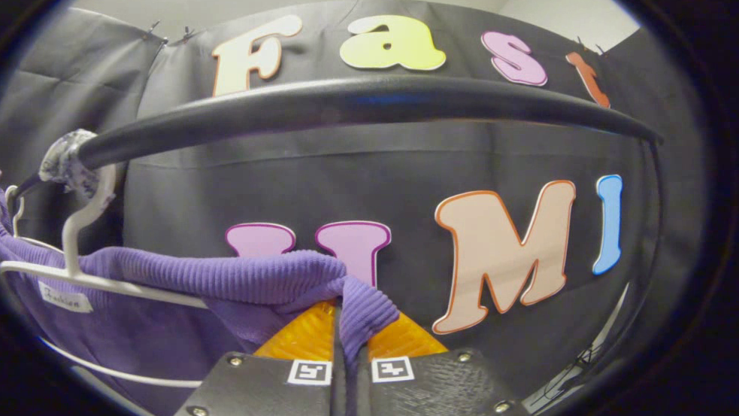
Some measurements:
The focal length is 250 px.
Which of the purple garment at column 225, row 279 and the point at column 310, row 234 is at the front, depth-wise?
The purple garment at column 225, row 279.
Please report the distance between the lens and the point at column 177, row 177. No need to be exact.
38 cm.
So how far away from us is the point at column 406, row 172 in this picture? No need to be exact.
39 cm.
